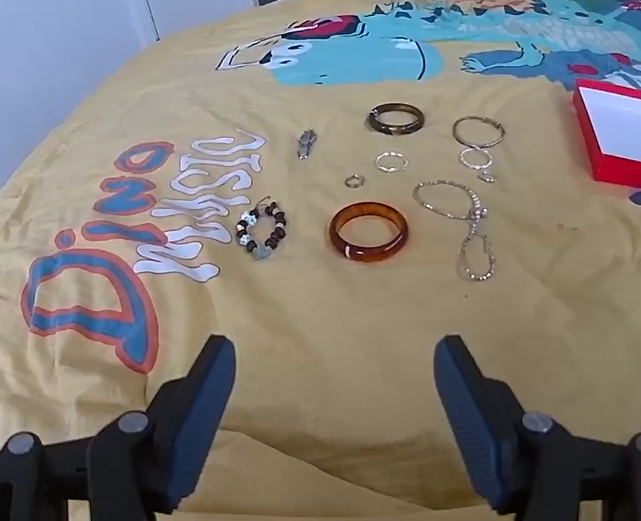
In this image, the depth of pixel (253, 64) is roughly 0.761 m.
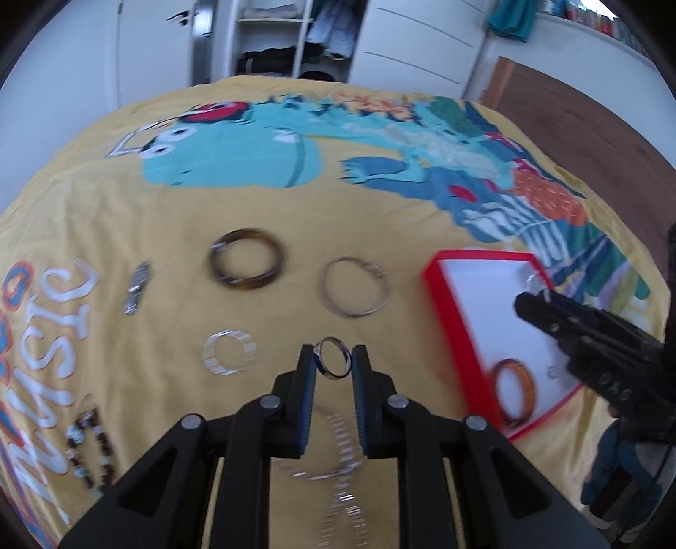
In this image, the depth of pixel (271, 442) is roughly 0.061 m.
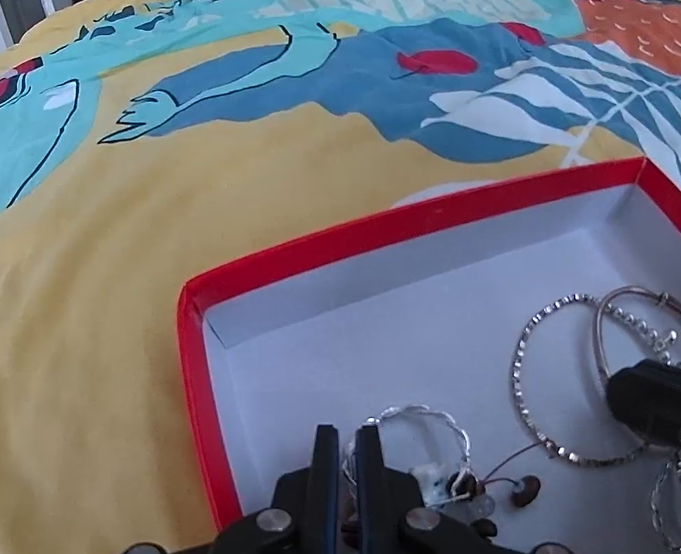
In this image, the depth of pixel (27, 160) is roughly 0.257 m.
